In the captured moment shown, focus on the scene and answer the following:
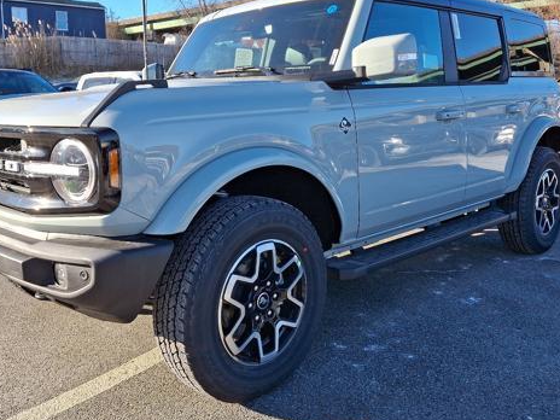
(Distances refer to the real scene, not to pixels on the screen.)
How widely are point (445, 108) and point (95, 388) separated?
8.60 feet

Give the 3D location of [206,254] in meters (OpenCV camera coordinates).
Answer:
(-0.30, 0.18, 2.30)

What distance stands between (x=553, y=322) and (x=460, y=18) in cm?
215

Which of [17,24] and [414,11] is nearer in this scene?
[414,11]

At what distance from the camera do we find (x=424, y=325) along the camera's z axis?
135 inches

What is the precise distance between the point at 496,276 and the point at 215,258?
277cm

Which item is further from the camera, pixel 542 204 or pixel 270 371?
pixel 542 204

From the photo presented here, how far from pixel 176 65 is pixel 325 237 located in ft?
5.49

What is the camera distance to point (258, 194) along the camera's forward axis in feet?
9.44

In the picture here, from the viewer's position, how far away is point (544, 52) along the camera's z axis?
5.20 m

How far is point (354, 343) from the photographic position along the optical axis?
3184mm

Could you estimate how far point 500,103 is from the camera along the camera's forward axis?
165 inches

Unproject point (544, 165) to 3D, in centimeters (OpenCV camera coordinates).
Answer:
(220, -37, 475)

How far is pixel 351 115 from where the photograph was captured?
2.95m

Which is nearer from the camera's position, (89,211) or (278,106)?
(89,211)

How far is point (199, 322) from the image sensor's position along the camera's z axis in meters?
2.30

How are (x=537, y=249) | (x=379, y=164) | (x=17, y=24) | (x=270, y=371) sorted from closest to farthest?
(x=270, y=371), (x=379, y=164), (x=537, y=249), (x=17, y=24)

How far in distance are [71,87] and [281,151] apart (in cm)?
1277

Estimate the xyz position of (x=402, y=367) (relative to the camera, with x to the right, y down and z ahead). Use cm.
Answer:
(62, 80, 292)

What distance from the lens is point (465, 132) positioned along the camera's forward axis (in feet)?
12.5

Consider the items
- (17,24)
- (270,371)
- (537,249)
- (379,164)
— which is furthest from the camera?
(17,24)

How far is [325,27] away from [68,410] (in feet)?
7.86

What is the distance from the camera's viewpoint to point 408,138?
3.31 metres
